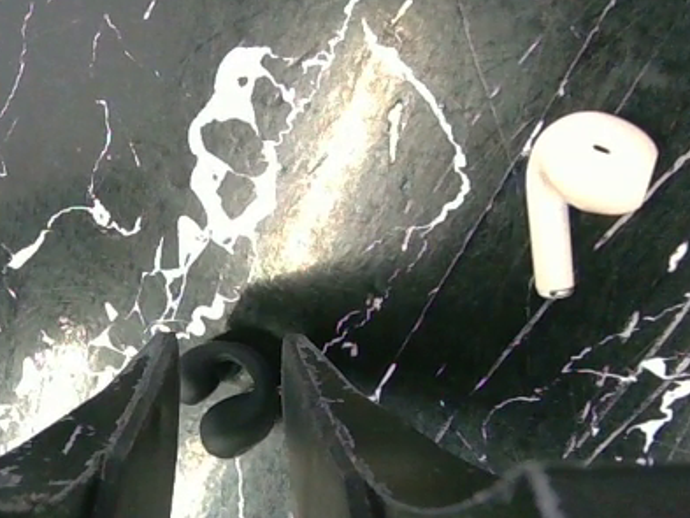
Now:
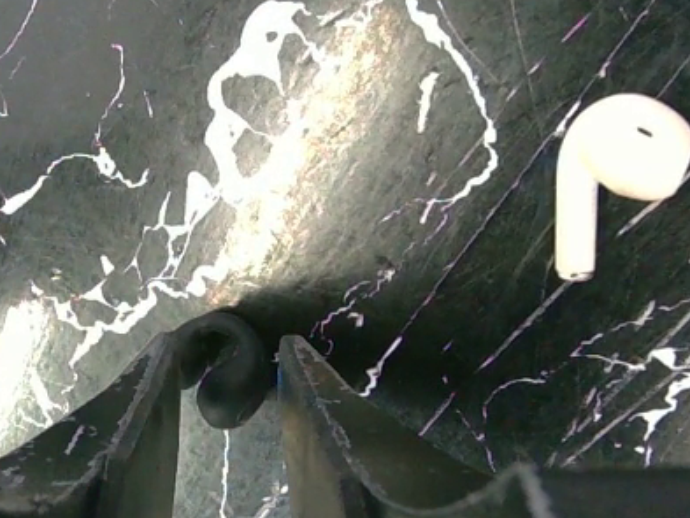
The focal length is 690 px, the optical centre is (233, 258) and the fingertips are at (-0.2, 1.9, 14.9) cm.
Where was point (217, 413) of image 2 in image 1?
[224, 443]
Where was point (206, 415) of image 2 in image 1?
[212, 443]
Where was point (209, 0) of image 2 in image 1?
[182, 52]
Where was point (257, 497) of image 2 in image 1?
out of view
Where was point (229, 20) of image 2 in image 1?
[201, 68]
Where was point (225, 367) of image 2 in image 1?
[231, 401]
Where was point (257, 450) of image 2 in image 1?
[269, 483]
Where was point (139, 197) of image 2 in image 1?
[135, 244]
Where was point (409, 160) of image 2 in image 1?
[385, 190]
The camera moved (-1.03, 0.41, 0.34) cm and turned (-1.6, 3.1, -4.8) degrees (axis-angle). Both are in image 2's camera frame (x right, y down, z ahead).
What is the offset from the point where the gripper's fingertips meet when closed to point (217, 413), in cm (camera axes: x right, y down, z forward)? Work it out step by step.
Same point in image 1: (224, 443)
Lens distortion: small
With the camera's turn undone = (224, 443) rotated by (1.6, -3.1, 4.8) degrees = (172, 420)
Shift in x = 172 - 217 = -45 px
Pixels from centre = 172 - 233 = -61 px
Depth = (focal length * move right - pixels from centre * move ahead) / shift = (690 * (-1.03) - (-61) * 0.34) / (-45) = (-710.7 - (-20.74)) / (-45) = -689.96 / (-45) = 15.3 cm
Right of the camera = (x - centre x) * depth / focal length = (217 - 233) * 15.3 / 690 = -0.4 cm
Down from the camera = (y - centre y) * depth / focal length = (413 - 258) * 15.3 / 690 = 3.4 cm
From the fingertips = (right, down, depth) - fingertips = (-0.4, 3.4, 15.3) - (-0.2, 1.9, 14.9) = (-0.2, 1.5, 0.4) cm
Between the fingers? maybe
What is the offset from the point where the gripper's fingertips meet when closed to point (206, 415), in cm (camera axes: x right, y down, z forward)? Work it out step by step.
Same point in image 1: (212, 443)
Lens distortion: small
With the camera's turn undone = (212, 443) rotated by (1.6, -3.1, 4.8) degrees = (160, 419)
Shift in x = 160 - 206 = -46 px
Pixels from centre = 160 - 233 = -73 px
Depth = (focal length * move right - pixels from centre * move ahead) / shift = (690 * (-1.03) - (-73) * 0.34) / (-46) = (-710.7 - (-24.82)) / (-46) = -685.88 / (-46) = 14.9 cm
Right of the camera = (x - centre x) * depth / focal length = (206 - 233) * 14.9 / 690 = -0.6 cm
Down from the camera = (y - centre y) * depth / focal length = (415 - 258) * 14.9 / 690 = 3.4 cm
From the fingertips = (right, down, depth) - fingertips = (-0.6, 3.4, 14.9) - (-0.2, 1.9, 14.9) = (-0.4, 1.5, 0.0) cm
Between the fingers? yes
